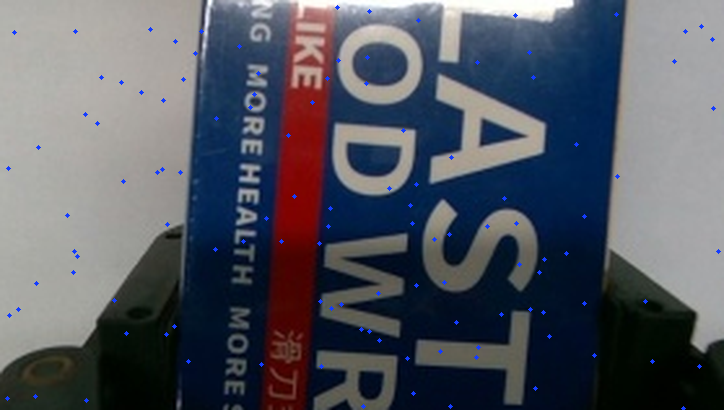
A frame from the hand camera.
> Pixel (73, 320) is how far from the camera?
5 in
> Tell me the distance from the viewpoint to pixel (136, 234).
5 in
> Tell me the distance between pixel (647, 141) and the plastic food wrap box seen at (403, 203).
4 in
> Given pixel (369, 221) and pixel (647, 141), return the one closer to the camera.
pixel (369, 221)
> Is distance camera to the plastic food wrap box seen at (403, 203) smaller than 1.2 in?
no
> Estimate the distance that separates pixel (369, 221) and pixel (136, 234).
3 in
